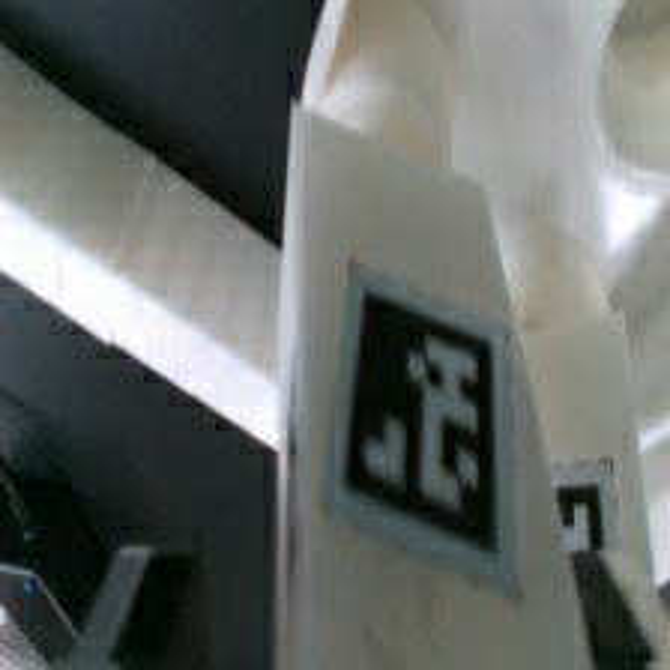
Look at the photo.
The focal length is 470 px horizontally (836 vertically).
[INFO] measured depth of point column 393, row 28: 11.4 cm
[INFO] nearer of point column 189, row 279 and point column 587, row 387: Point column 587, row 387
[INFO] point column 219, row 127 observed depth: 15.1 cm
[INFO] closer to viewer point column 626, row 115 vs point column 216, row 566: Point column 626, row 115
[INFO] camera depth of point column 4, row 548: 26.0 cm
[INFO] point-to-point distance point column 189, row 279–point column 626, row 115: 12.1 cm
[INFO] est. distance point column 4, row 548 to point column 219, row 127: 21.1 cm
